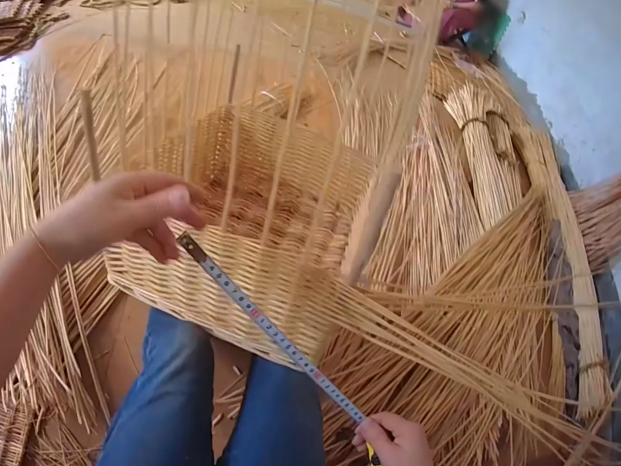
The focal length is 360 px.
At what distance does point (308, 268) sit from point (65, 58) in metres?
1.684

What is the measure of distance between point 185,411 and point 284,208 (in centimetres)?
55.7

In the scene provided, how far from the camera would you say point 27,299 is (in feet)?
0.662

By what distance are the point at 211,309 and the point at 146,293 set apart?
0.134m

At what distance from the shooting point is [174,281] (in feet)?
1.758

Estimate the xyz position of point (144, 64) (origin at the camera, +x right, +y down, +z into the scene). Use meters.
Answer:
(-0.760, -0.812, 1.432)

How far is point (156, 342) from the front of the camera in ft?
1.768

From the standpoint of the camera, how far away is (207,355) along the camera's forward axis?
0.544 m

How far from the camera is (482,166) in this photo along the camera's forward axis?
1688 millimetres

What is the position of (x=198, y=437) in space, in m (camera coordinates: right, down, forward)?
(-0.147, 0.311, 0.453)

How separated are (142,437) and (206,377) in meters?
0.154

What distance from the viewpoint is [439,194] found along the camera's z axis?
1451 mm

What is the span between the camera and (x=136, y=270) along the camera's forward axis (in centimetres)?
55.4

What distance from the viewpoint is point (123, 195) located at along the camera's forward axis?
10.22 inches

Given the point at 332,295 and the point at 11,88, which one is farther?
the point at 11,88

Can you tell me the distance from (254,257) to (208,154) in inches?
20.78

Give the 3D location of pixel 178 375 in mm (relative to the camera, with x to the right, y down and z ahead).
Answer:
(-186, 218, 478)

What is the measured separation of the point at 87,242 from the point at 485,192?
5.684 feet

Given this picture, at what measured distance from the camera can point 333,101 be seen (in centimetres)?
164.4
